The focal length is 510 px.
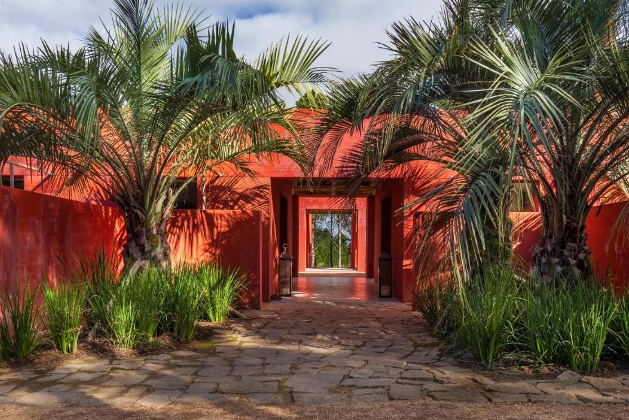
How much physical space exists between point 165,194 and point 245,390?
336 centimetres

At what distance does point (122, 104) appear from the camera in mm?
5904

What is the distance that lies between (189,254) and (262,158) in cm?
207

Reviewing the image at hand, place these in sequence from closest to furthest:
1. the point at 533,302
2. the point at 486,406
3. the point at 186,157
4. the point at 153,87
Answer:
the point at 486,406
the point at 533,302
the point at 153,87
the point at 186,157

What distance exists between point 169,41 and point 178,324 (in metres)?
3.50

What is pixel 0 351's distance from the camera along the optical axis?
4.59m

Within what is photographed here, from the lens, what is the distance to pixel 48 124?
536 cm

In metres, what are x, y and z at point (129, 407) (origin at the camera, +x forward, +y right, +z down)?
(3.58, -1.28, 1.36)

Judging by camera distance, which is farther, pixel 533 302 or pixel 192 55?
pixel 192 55

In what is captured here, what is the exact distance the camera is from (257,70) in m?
5.23

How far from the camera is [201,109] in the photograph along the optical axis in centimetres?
574

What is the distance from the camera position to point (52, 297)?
491cm

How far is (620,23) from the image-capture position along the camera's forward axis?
4.77 metres

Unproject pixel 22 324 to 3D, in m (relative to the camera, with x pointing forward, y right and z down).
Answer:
(4.64, -2.59, 1.01)

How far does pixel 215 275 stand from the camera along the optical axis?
23.1ft

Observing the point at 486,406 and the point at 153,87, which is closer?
the point at 486,406

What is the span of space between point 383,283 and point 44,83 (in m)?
6.91

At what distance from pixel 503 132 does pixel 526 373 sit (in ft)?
6.79

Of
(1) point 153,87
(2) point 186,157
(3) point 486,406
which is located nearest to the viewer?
(3) point 486,406

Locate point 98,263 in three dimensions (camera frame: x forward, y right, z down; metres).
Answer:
(6.42, -2.66, 0.66)

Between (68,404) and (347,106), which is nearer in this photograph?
(68,404)

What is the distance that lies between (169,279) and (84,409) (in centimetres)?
259

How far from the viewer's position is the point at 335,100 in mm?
5752
